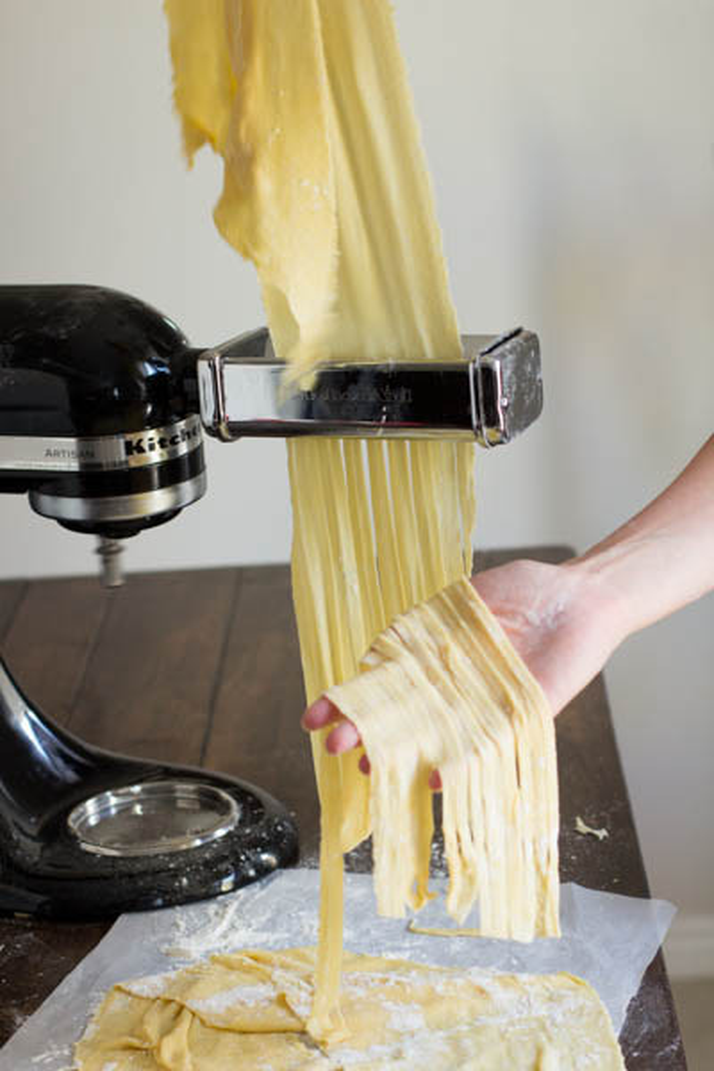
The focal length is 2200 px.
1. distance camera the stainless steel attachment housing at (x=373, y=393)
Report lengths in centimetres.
Approximately 138.1 centimetres.
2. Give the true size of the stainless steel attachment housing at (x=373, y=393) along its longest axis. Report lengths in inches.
It measures roughly 8.4 inches.
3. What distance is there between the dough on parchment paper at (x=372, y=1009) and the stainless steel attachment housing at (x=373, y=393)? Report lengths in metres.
Estimated: 0.406 metres.
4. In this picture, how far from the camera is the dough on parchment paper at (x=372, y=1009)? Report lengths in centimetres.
I'd estimate 144.6 centimetres.
